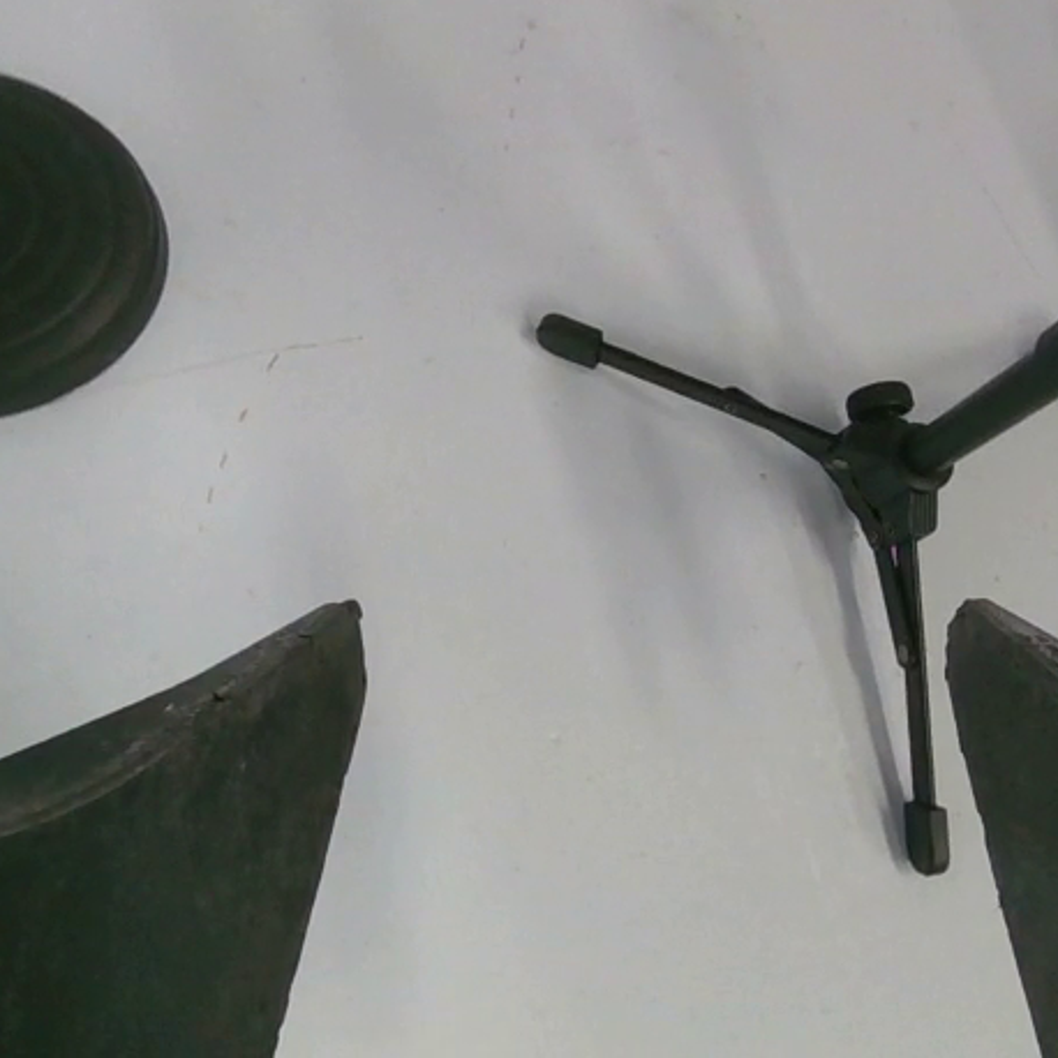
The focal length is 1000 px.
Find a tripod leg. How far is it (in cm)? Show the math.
Position in the image: (927, 825)
Opposite edges: (896, 542), (931, 873)
Size in pixels = √((931 - 896)² + (873 - 542)²) = 333 px
Actual size ≈ 10.3 cm
Distance = focal length · actual size / size in pixels = 1000 · 10.3 / 333 = 30.9 cm
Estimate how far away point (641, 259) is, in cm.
35.5
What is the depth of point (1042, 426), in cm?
38.4
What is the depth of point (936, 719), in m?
0.33
